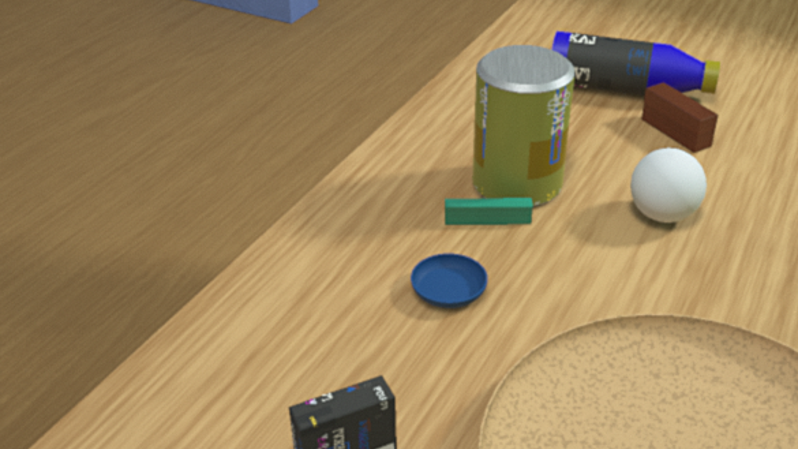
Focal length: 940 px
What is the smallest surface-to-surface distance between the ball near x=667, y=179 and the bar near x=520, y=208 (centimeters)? 7.7
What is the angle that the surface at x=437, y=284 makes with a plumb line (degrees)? 90
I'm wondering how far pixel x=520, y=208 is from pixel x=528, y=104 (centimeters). 8.2
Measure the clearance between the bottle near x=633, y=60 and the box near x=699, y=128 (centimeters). 1.3
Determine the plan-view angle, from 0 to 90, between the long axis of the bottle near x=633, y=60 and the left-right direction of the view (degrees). 17
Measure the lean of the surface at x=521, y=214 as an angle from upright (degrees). 0
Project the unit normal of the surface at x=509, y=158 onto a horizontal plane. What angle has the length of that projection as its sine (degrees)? 90
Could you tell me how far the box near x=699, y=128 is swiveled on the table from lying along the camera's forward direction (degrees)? 29
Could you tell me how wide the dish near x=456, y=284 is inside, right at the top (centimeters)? 5.1
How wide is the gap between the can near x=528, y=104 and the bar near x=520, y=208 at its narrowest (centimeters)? 0.6
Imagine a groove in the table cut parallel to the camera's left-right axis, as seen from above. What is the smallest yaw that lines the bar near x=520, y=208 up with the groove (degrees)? 1
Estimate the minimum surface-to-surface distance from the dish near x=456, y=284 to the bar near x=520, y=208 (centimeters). 4.9
